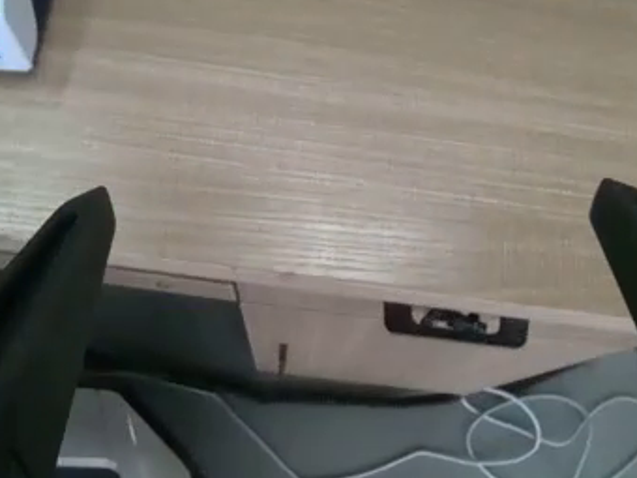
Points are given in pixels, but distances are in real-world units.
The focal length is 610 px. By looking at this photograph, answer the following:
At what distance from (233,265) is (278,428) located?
0.799 metres

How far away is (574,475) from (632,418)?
0.522 ft

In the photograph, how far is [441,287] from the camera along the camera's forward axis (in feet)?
1.230

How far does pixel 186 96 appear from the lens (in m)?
0.393

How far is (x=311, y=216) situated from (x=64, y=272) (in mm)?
283

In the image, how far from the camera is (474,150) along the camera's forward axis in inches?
15.88

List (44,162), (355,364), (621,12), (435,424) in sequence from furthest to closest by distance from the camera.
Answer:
(435,424) > (355,364) > (621,12) > (44,162)

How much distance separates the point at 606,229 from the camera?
0.405 ft

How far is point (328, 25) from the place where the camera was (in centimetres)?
42.2

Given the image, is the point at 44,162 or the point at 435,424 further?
the point at 435,424

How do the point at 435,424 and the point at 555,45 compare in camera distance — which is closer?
the point at 555,45

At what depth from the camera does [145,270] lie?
40.1 cm

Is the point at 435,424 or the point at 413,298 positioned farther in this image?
the point at 435,424

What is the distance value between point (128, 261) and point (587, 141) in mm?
311

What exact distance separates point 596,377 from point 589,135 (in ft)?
2.952

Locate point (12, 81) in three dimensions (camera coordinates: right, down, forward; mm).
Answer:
(-198, -102, 386)

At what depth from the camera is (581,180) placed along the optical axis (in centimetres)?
40.6

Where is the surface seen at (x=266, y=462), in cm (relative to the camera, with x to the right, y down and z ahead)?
(-9.2, 39.5, 108.0)

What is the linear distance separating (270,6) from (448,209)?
187 mm

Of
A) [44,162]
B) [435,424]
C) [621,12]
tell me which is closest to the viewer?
[44,162]

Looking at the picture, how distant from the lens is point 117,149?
1.237 feet

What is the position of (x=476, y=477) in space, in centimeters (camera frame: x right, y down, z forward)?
(28.5, 43.0, 110.9)

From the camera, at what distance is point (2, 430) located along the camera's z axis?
0.249 feet
